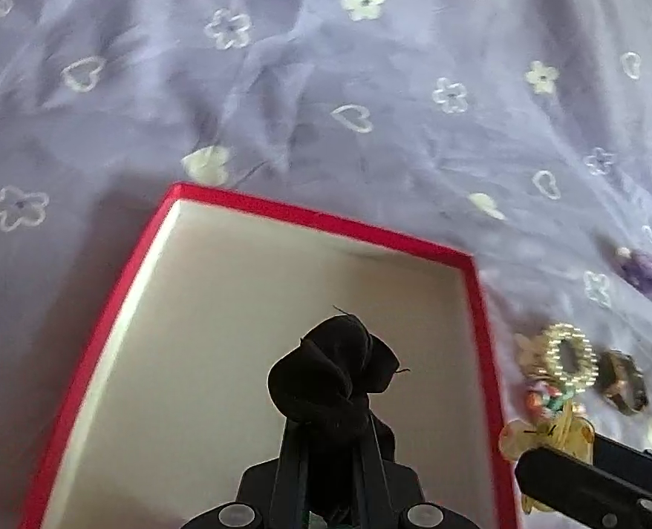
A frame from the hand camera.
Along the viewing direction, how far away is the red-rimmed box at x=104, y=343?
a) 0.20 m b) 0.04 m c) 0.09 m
a)
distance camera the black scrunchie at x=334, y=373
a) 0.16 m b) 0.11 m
b)
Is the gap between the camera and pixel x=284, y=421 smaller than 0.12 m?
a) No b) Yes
a)
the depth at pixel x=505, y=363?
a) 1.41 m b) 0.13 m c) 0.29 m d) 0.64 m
c)
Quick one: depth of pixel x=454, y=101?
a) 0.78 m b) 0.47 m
b)
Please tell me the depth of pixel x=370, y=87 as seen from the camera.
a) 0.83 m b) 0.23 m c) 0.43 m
c)
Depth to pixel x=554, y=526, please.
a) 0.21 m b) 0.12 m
a)
